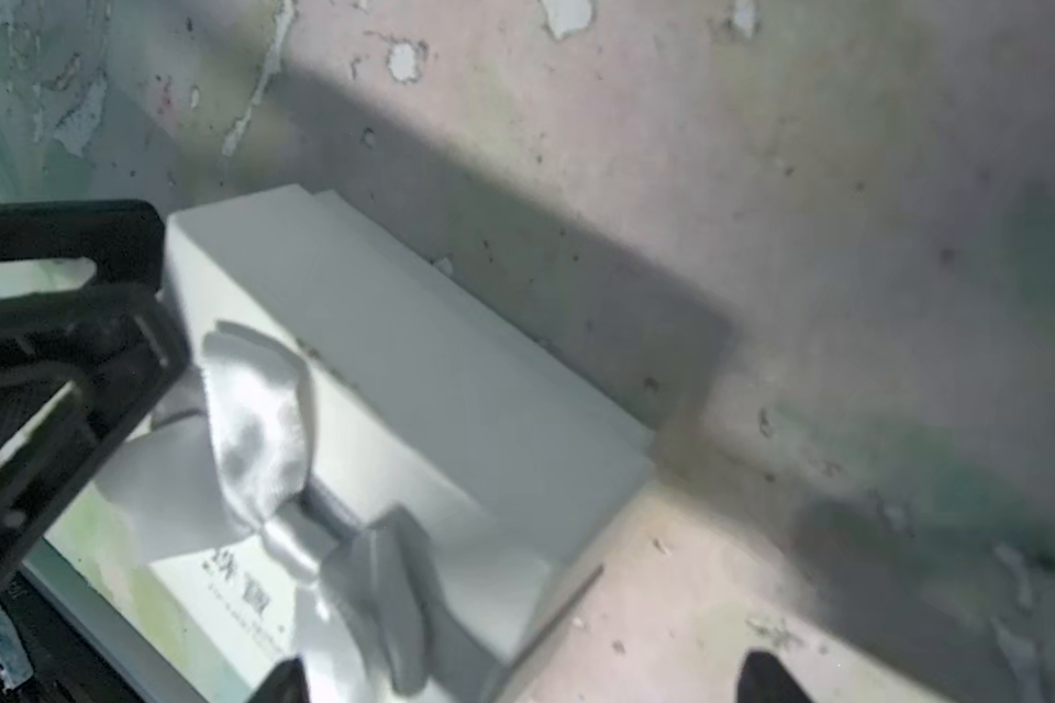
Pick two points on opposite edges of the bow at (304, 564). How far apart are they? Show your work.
Real span ≈ 6.3 cm
Edges: (176, 392), (401, 694)
Span in the image = √((401 - 176)² + (694 - 392)²) = 377 px
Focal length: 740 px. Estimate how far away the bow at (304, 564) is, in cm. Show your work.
Depth = focal length × real span / span in the image = 740 × 6.3 / 377 = 12.4 cm
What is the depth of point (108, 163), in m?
0.178
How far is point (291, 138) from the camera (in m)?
0.140
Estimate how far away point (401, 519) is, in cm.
10.2
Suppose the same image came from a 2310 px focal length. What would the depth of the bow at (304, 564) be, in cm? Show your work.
Depth = focal length × real span / span in the image = 2310 × 6.3 / 377 = 38.6 cm
